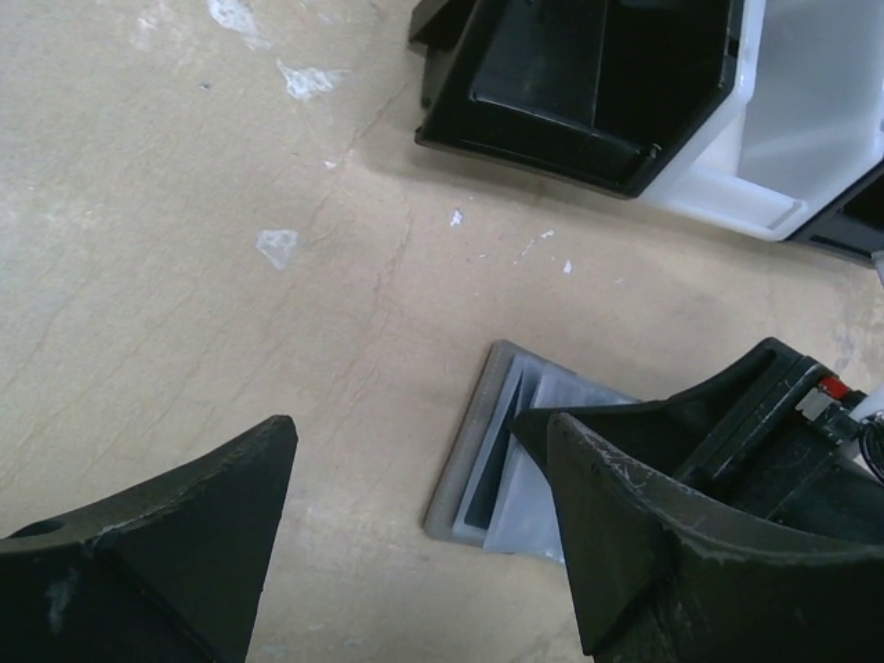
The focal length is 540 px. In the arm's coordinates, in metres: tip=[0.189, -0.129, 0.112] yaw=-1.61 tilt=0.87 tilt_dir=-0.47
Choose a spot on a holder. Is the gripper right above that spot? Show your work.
Holder: at (477, 456)
Where the gripper would land: (326, 380)
Error right in the image ~ 0.073 m
Error up in the image ~ -0.041 m
Image right, in the arm's axes = (cos(yaw), sin(yaw)) = (cos(-1.61), sin(-1.61)) = (-0.039, -0.999)
Image up, in the arm's axes = (-sin(yaw), cos(yaw)) = (0.999, -0.039)
Move = error right * image right + error up * image up = 0.073 * (-0.039, -0.999) + (-0.041) * (0.999, -0.039) = (-0.044, -0.071) m
Target = tip + move = (0.189, -0.129) + (-0.044, -0.071) = (0.145, -0.200) m
Distance to move = sqrt((-0.044)**2 + (-0.071)**2) = 0.084 m
Lined up (within 0.02 m)? 0.084 >= 0.02, so no
